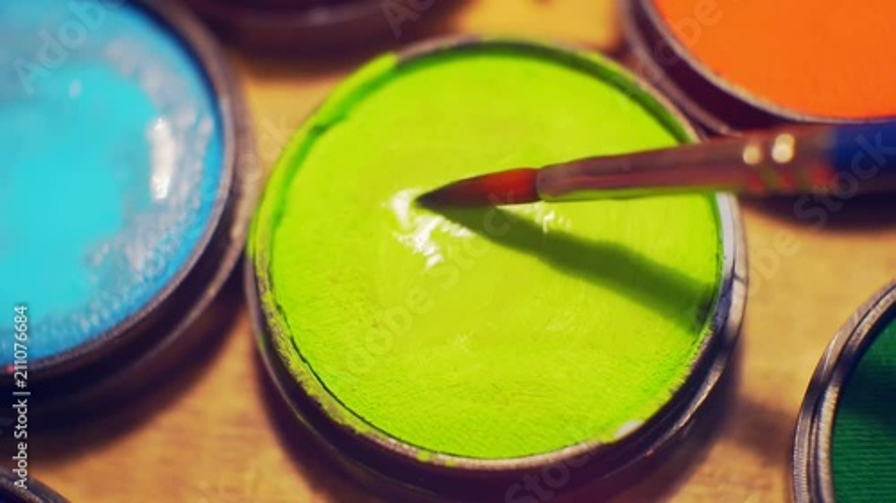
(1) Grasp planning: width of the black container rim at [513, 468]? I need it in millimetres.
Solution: roughly 51mm
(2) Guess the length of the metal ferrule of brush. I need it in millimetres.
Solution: roughly 28mm
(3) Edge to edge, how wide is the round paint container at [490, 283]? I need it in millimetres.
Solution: roughly 56mm
